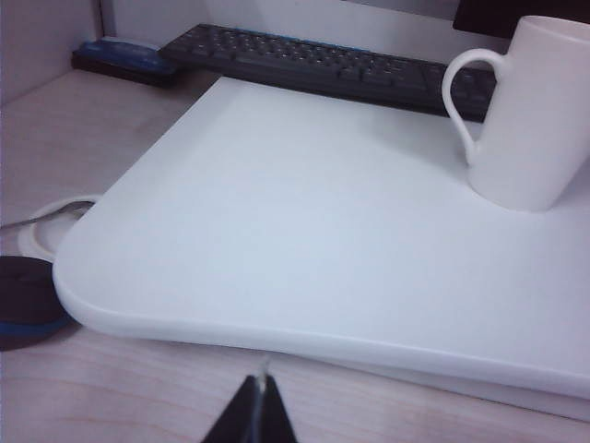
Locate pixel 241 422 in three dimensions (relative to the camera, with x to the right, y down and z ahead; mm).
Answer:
(-12, 38, 80)

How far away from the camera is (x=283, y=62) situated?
1.530ft

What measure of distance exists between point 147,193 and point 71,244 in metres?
0.061

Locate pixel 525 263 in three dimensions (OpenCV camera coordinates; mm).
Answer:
(145, 27, 275)

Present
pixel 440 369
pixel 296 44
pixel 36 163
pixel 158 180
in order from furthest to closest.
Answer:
pixel 296 44, pixel 36 163, pixel 158 180, pixel 440 369

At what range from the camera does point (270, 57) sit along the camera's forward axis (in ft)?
1.549

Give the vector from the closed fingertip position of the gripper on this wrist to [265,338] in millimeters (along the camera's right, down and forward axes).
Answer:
(-9, 19, 111)

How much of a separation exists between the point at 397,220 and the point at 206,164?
149mm

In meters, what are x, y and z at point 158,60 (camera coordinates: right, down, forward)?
(-0.185, -0.208, 0.539)

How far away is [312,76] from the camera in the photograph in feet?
1.483

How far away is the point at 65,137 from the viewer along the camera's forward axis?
41.6 centimetres

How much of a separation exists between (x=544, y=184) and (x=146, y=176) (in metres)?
0.288

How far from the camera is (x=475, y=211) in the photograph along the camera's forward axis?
12.47 inches

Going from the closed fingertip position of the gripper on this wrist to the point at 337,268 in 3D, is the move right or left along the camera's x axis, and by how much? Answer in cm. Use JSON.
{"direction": "right", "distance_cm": 3.0}

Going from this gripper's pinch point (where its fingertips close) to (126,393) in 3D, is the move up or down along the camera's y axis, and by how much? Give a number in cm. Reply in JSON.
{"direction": "down", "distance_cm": 5.1}

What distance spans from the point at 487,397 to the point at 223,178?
21.9 centimetres

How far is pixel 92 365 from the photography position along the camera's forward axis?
22.9cm

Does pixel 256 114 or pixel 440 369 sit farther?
pixel 256 114

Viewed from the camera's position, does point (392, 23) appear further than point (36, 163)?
Yes

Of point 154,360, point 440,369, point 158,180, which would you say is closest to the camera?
point 440,369

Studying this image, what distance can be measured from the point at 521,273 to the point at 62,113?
0.465 meters

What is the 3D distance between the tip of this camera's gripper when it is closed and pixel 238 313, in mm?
119

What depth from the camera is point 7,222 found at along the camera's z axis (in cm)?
30.7

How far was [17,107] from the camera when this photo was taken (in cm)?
45.3

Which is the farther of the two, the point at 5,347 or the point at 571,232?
the point at 571,232

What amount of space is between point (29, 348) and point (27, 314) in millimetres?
22

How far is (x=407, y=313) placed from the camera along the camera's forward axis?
227mm
